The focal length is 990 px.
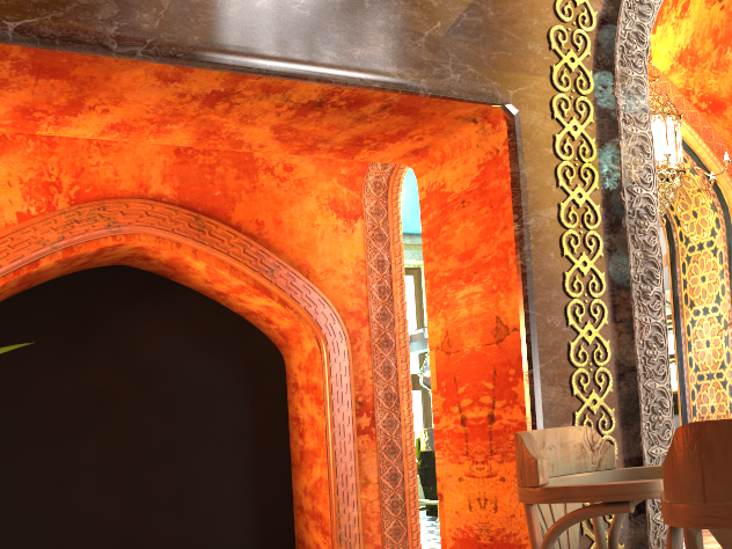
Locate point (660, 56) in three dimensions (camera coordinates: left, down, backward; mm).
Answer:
(-2700, -2097, -9214)

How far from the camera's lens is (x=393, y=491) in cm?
766

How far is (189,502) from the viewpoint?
7.96m

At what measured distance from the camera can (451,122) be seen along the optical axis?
16.6ft

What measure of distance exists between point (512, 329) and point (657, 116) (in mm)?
3825

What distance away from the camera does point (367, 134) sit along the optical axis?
525 centimetres

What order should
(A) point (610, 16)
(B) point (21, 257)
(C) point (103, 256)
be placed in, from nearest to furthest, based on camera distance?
(A) point (610, 16)
(B) point (21, 257)
(C) point (103, 256)

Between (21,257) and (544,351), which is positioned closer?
(544,351)

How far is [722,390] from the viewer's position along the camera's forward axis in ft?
31.2

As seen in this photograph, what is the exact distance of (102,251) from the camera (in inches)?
292

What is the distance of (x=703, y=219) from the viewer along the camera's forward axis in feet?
32.2

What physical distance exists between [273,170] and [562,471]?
491 cm

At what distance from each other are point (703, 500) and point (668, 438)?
3.06 meters

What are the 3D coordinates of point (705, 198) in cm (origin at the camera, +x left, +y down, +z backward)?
(-337, -81, -970)

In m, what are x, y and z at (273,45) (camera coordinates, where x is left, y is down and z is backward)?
(0.37, -0.94, -4.45)

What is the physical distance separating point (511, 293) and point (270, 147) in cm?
151

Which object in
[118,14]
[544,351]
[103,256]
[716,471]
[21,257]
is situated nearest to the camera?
[716,471]

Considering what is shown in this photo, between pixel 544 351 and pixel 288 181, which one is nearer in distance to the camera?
pixel 544 351

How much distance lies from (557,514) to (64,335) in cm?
544

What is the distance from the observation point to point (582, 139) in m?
4.93

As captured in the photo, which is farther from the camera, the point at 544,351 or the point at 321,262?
the point at 321,262

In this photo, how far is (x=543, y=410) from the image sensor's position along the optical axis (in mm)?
4618

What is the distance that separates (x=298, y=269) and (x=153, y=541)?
7.42 ft
